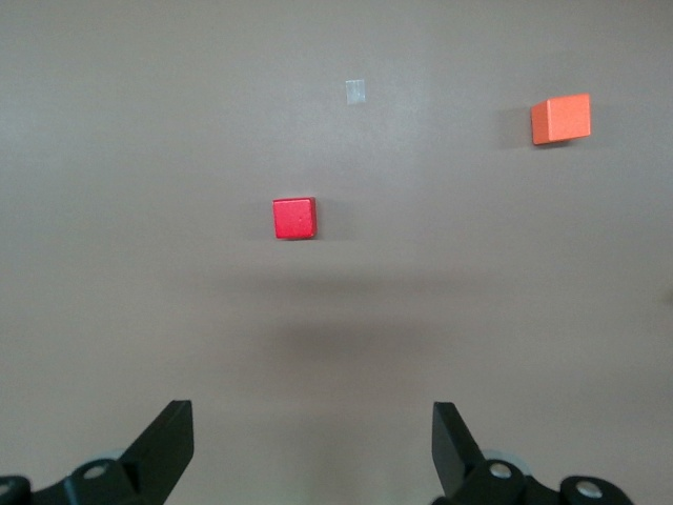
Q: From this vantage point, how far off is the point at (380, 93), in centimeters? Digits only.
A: 53.1
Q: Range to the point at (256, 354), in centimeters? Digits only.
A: 60.0
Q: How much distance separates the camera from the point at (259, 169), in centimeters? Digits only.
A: 55.5
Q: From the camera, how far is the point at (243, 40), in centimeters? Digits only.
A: 52.6
